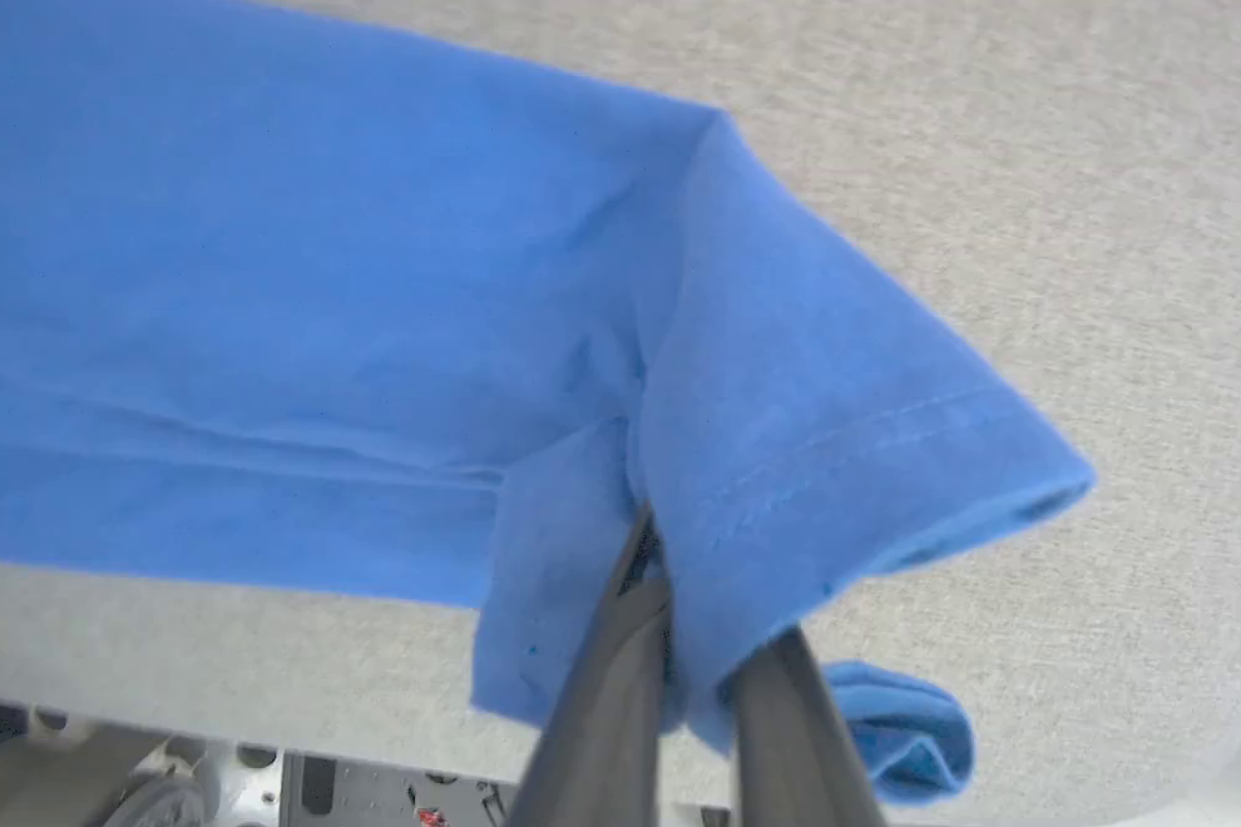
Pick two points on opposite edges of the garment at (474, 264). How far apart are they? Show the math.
Actual size: about 13.7 cm
Endpoints: (392, 596), (524, 63)
Size in pixels = sqrt((524 - 392)^2 + (596 - 63)^2) = 549 px
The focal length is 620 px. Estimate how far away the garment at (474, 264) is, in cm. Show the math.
Distance = focal length * actual size / size in pixels = 620 * 13.7 / 549 = 15.5 cm
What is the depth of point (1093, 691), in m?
0.208
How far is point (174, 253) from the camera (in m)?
0.139
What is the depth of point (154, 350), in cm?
14.4
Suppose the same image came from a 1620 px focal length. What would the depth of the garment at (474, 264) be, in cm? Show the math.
Distance = focal length * actual size / size in pixels = 1620 * 13.7 / 549 = 40.4 cm
